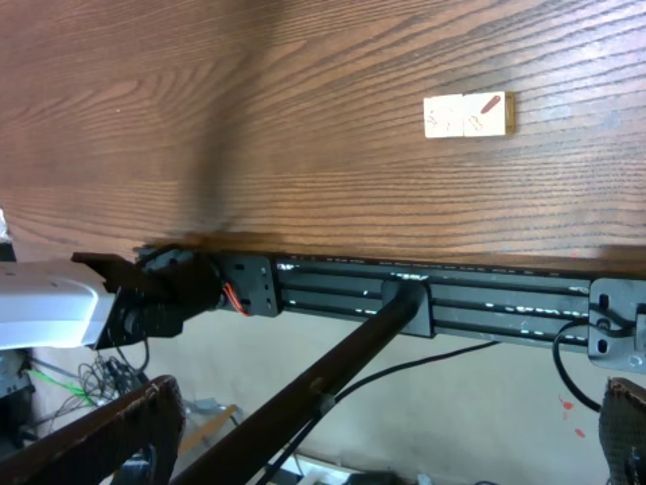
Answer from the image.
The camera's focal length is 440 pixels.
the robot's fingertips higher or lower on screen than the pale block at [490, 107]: lower
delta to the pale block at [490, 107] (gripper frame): right 7.0 cm, then up 2.9 cm, then forward 24.7 cm
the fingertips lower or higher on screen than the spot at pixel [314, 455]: higher
